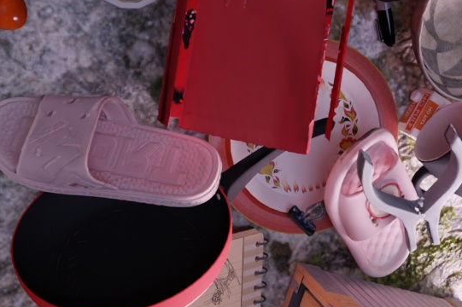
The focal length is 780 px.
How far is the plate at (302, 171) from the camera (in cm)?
90.1
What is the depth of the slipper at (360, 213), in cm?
90.1
